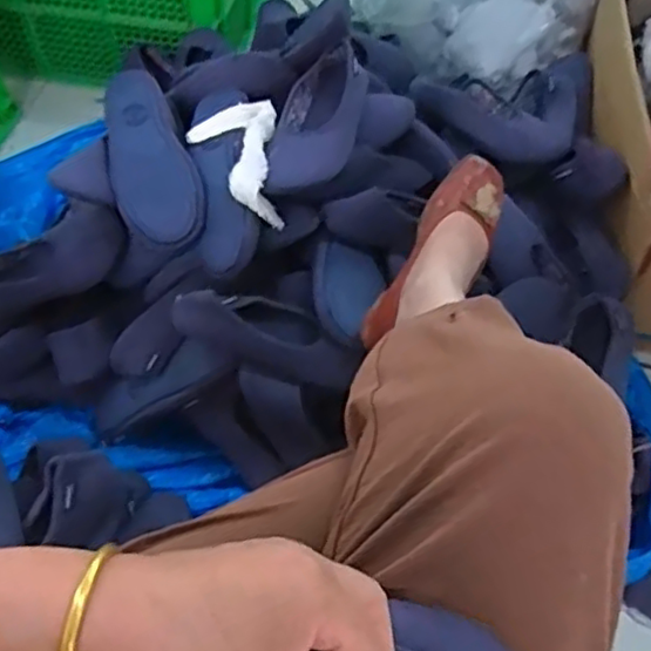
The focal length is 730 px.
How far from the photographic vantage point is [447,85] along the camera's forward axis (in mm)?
1158

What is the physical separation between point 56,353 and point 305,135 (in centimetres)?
42.7

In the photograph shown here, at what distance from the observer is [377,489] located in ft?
1.293

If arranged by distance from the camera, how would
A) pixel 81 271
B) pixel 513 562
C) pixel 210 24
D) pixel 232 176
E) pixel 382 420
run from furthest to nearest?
pixel 210 24 → pixel 81 271 → pixel 232 176 → pixel 382 420 → pixel 513 562

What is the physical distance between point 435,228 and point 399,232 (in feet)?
0.501

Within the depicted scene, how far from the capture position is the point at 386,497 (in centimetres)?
38.3

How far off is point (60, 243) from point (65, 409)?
0.775 ft

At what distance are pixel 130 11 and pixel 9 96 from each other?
28.2 centimetres

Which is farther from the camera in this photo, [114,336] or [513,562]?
[114,336]

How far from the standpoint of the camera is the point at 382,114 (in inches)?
39.17

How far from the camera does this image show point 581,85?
1.254m

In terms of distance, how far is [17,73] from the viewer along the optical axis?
1440 mm

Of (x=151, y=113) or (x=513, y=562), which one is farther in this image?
(x=151, y=113)

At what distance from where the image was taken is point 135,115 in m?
0.913

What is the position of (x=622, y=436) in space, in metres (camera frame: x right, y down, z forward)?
(0.144, 0.055, 0.367)

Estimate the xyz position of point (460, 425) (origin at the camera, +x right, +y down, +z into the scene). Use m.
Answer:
(0.068, 0.051, 0.377)

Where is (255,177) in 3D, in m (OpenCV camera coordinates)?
(-0.082, -0.169, 0.852)

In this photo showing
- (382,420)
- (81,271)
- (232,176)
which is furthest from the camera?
(81,271)

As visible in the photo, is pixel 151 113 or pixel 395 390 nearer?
pixel 395 390

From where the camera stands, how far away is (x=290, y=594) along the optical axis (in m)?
0.254

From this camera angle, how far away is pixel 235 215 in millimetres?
866

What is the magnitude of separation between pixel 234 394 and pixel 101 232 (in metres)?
0.272

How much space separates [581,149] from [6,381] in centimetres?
85.7
